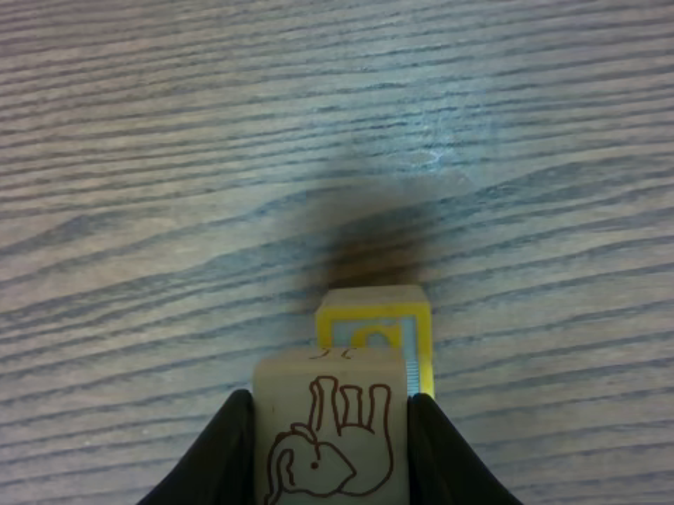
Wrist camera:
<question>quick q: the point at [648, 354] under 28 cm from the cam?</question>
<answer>yes</answer>
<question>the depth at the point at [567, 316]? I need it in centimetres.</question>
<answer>About 14.4 cm.</answer>
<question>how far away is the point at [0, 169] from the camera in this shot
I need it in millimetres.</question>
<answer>About 158 mm.</answer>
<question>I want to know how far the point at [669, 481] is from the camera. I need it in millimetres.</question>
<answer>Roughly 145 mm from the viewpoint.</answer>
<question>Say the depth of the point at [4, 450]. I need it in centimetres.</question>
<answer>Maybe 16.6 cm.</answer>
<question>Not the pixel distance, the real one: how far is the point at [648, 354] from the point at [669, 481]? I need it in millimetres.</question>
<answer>roughly 43 mm</answer>
